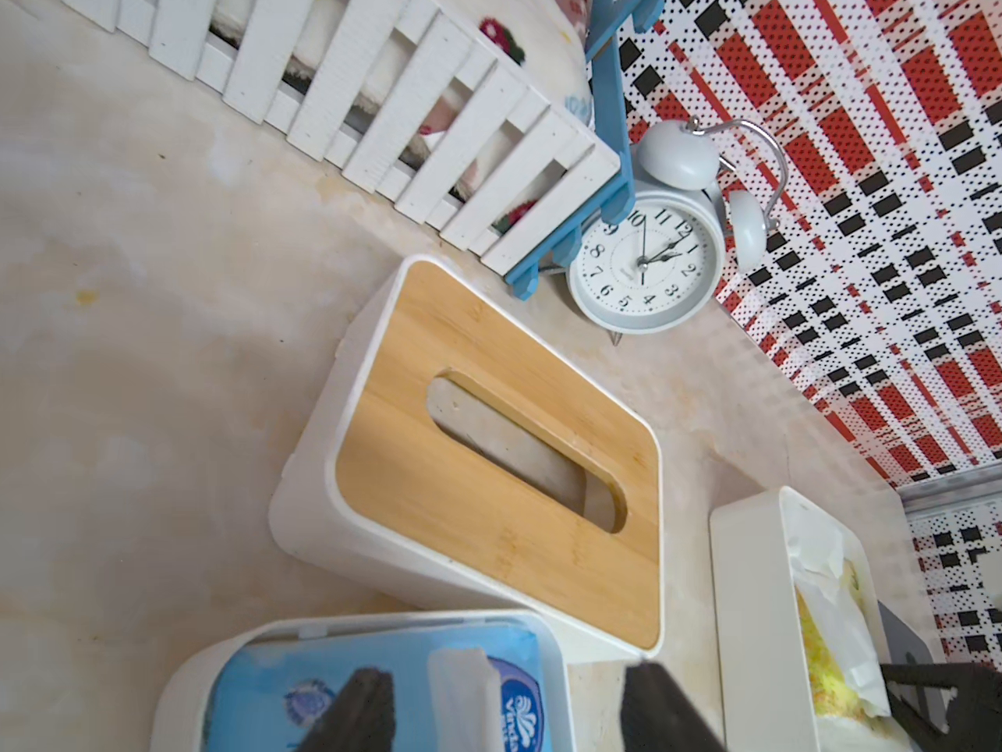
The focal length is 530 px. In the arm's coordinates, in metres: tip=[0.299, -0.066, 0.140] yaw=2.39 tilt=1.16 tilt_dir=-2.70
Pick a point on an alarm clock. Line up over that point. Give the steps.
Alarm clock: at (649, 263)
Spot straight below the gripper: (259, 722)
Error right in the image ≈ 0.171 m
Error up in the image ≈ 0.251 m
Image right, in the arm's axes = (cos(yaw), sin(yaw)) = (cos(2.39), sin(2.39)) = (-0.731, 0.683)
Image up, in the arm's axes = (-sin(yaw), cos(yaw)) = (-0.683, -0.731)
Move = error right × image right + error up × image up = 0.171 × (-0.731, 0.683) + 0.251 × (-0.683, -0.731) = (-0.296, -0.067) m
New position = tip + move = (0.299, -0.066) + (-0.296, -0.067) = (0.003, -0.133) m
Distance to move = √((-0.296)² + (-0.067)²) = 0.303 m
Lined up to begin with (within 0.02 m)? 0.303 ≥ 0.02, so no
